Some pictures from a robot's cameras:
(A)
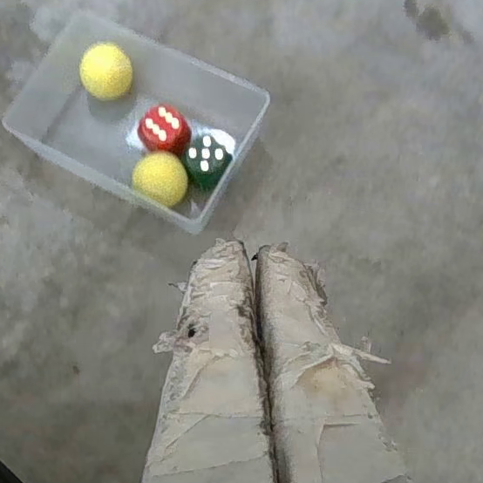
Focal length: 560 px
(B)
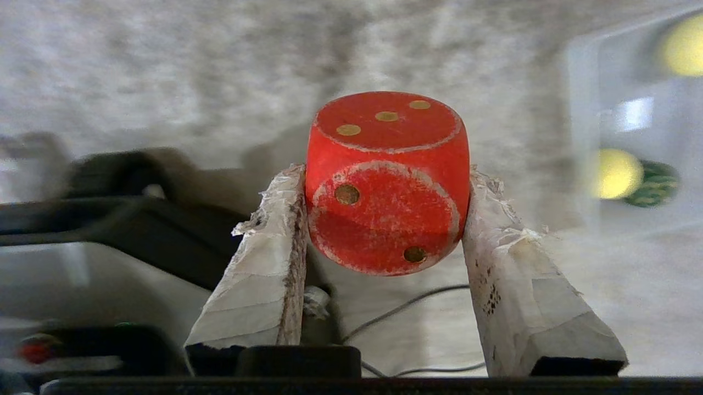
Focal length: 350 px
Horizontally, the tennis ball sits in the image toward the right.
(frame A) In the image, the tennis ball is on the left.
